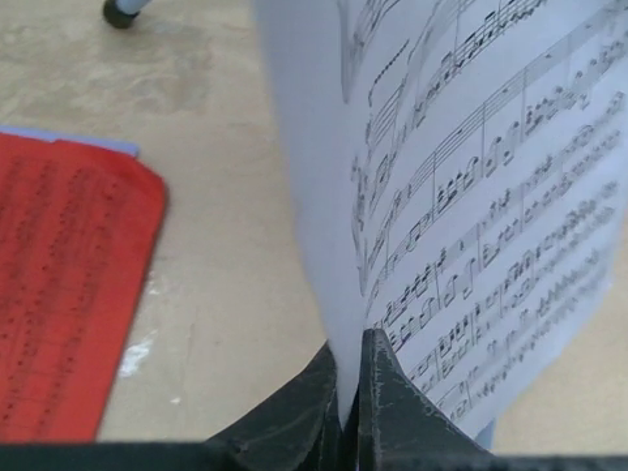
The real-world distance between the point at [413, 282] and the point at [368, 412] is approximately 8.7 centimeters.
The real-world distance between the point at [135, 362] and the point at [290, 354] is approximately 8.6 centimeters.
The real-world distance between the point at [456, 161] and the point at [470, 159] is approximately 0.8 centimeters.
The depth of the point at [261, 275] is 35.0 centimeters.
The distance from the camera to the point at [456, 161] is 16.6 centimeters.
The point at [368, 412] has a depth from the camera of 8.6 centimeters.
